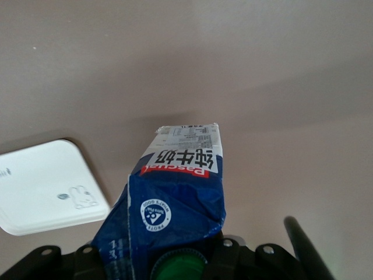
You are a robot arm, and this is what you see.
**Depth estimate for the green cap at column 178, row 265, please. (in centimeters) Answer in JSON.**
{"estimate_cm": 10.6}

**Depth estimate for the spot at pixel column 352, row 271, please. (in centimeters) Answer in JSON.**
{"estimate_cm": 58.6}

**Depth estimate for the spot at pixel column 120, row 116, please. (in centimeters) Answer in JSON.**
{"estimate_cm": 43.8}

